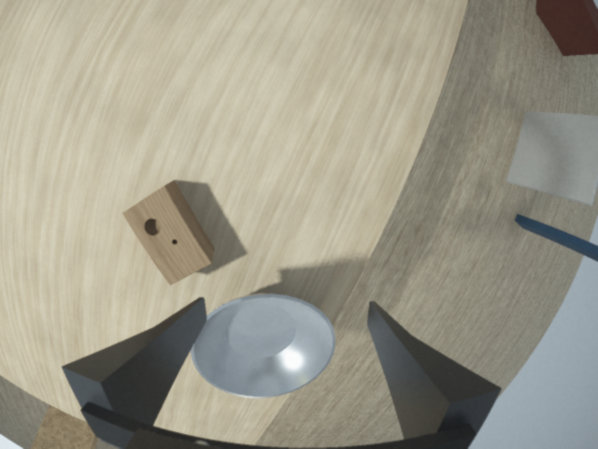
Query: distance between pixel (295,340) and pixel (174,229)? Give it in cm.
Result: 16
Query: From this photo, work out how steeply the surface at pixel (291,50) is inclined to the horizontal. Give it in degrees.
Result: 0
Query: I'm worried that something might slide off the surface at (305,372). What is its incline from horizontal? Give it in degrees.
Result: 60
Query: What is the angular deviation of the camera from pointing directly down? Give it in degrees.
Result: 21
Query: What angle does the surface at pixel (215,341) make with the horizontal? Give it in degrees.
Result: 41
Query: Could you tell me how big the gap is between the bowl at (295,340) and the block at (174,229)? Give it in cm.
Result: 3
